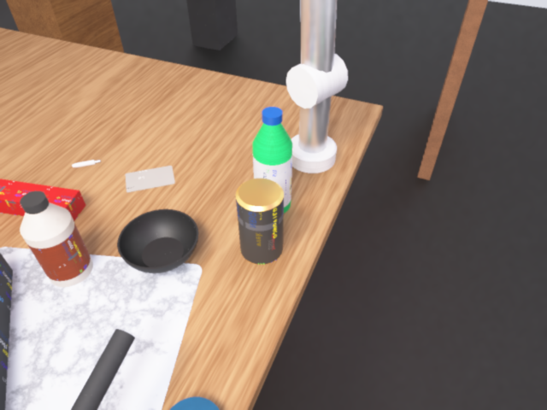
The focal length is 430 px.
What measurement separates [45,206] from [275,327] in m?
0.335

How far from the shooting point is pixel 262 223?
0.585 metres

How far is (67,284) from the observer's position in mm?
621

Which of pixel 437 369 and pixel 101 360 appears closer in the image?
pixel 101 360

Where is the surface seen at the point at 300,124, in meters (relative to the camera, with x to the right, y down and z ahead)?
(0.048, -0.143, 0.769)

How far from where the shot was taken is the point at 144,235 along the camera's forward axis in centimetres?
67.8

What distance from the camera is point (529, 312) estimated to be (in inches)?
64.85

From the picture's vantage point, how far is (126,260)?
0.609 metres

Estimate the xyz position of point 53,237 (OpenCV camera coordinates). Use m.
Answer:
(-0.284, 0.042, 0.558)

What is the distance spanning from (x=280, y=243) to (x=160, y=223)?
198 mm

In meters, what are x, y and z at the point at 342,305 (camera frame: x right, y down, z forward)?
(0.266, 0.388, 1.673)

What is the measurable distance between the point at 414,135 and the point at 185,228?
2074mm

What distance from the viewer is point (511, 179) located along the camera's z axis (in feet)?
7.200

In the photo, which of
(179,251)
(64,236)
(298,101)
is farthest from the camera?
(298,101)

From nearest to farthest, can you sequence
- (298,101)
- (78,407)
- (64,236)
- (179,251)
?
(78,407) < (64,236) < (179,251) < (298,101)

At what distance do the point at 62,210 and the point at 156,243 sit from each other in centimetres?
15.0

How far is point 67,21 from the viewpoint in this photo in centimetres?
168.1

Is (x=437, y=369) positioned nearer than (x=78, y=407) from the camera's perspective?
No

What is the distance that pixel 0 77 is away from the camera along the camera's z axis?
1076 millimetres

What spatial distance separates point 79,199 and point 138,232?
0.137 metres

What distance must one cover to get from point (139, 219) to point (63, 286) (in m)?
0.142

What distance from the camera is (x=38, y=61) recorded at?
1.135m
